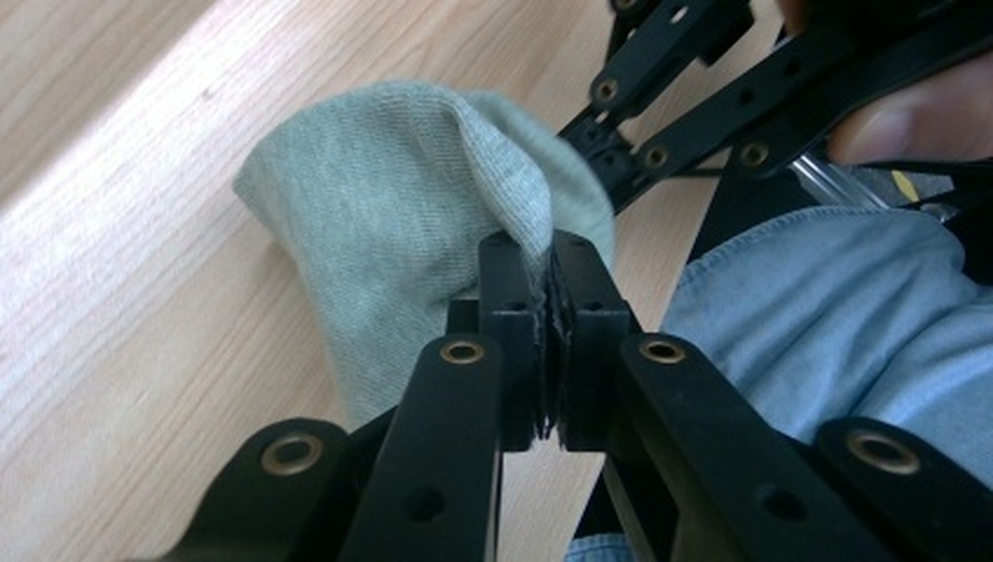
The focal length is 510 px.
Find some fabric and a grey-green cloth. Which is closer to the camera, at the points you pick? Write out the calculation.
Fabric: at (830, 307), depth ≈ 25.6 cm
Grey-green cloth: at (415, 167), depth ≈ 10.2 cm
Comparison: 10.2 < 25.6
Closer: grey-green cloth
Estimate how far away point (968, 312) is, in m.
0.237
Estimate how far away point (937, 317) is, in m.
0.240
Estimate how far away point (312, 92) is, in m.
0.155
